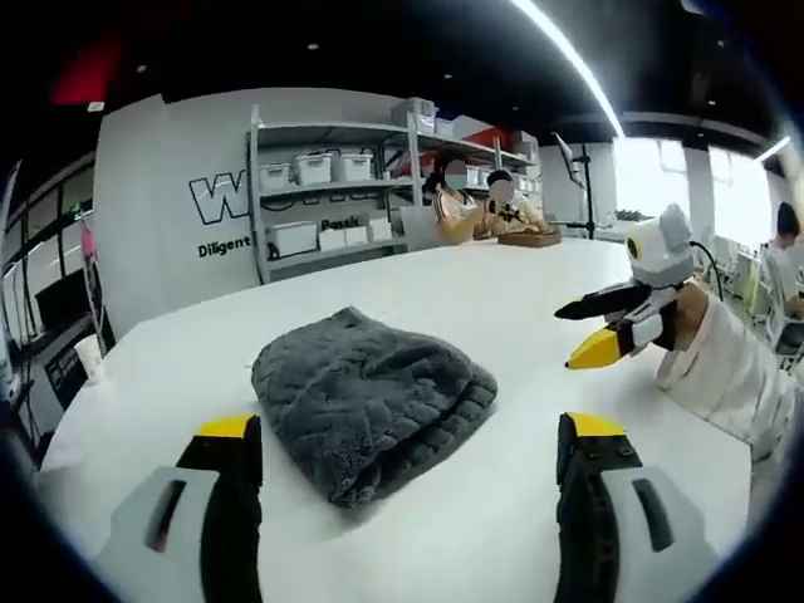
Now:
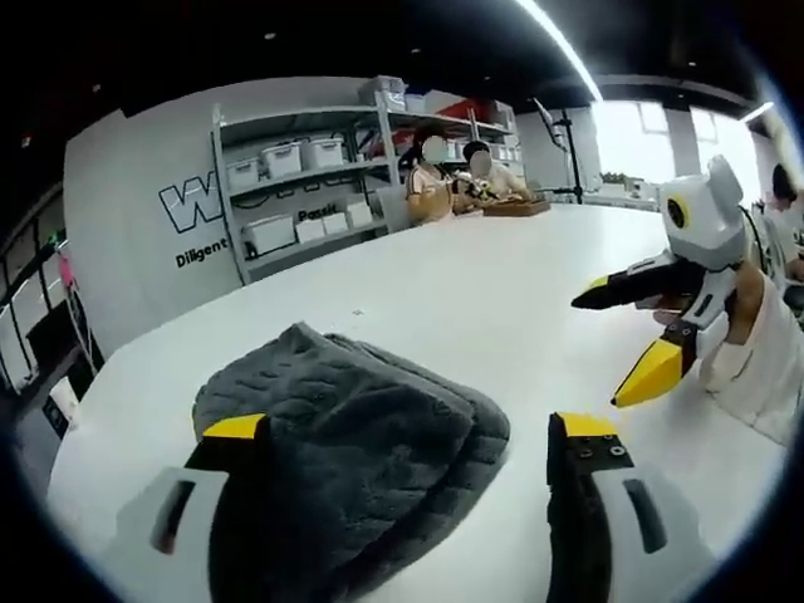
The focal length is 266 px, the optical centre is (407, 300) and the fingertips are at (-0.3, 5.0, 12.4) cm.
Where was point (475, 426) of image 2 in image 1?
[473, 380]
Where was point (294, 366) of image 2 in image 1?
[346, 335]
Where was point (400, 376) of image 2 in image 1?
[426, 339]
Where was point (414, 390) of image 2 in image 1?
[436, 345]
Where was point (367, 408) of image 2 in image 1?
[403, 357]
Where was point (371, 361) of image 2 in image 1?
[405, 332]
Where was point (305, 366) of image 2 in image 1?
[355, 334]
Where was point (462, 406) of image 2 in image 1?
[467, 361]
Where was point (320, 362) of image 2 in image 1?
[367, 332]
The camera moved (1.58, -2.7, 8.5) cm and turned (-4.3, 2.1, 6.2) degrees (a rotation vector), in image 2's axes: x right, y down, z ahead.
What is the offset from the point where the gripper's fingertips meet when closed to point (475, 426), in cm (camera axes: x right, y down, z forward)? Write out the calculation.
Same point in image 1: (473, 380)
Lens distortion: too large to triangulate
Depth by eye ≈ 14.0 cm
Right of the camera ≈ 4.0 cm
Down from the camera ≈ 7.4 cm
From the fingertips = (right, down, depth) - fingertips = (4.0, 7.4, 14.0) - (-0.3, 5.0, 12.4) = (4.3, 2.4, 1.6) cm
Would the fingertips close on that exact spot? no
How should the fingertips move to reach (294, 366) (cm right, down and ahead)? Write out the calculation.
Same point in image 1: (346, 335)
Lens distortion: too large to triangulate
Depth by eye ≈ 17.5 cm
Right of the camera ≈ -8.1 cm
Down from the camera ≈ 4.7 cm
From the fingertips = (right, down, depth) - fingertips = (-8.1, 4.7, 17.5) - (-0.3, 5.0, 12.4) = (-7.8, -0.3, 5.1) cm
Would the fingertips close on that exact spot? no
